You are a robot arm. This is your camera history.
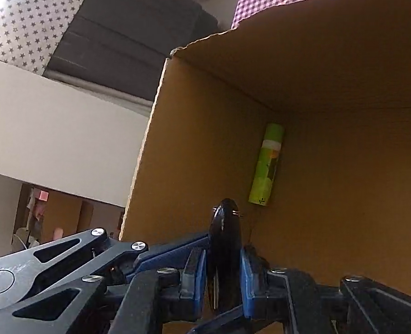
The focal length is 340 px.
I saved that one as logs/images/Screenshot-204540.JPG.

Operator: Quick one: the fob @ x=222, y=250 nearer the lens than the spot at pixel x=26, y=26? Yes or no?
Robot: Yes
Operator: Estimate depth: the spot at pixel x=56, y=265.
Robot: Around 165 mm
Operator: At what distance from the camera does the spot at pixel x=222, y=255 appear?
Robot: Around 126 mm
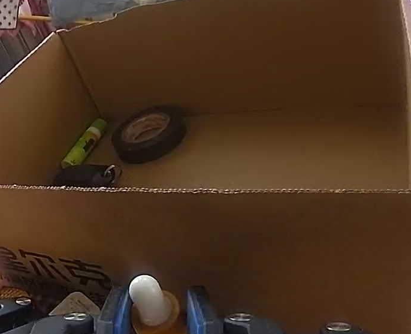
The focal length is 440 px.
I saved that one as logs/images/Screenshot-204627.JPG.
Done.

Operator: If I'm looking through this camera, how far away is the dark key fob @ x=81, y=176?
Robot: Around 362 mm
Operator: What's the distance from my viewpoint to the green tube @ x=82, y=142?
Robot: Around 408 mm
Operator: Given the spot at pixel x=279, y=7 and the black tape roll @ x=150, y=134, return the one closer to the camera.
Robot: The spot at pixel x=279, y=7
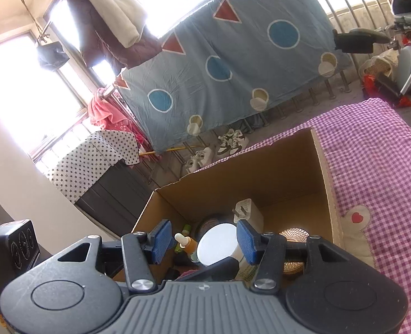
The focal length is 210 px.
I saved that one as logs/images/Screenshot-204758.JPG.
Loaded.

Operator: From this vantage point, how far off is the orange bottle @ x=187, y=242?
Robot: Around 270 mm
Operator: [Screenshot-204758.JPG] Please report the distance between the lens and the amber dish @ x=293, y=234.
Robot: Around 219 mm
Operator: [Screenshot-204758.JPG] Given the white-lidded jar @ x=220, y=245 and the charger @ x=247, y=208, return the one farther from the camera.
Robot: The charger
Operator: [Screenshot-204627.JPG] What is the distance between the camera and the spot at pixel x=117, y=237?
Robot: Around 190 mm
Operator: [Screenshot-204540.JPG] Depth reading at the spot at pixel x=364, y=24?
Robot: Around 122 mm
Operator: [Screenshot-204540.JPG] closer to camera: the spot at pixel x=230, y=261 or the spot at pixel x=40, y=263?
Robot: The spot at pixel x=230, y=261
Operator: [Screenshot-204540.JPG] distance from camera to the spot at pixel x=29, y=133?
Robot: Around 812 mm
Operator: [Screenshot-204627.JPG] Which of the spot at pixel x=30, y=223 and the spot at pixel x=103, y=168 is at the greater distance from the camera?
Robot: The spot at pixel x=103, y=168
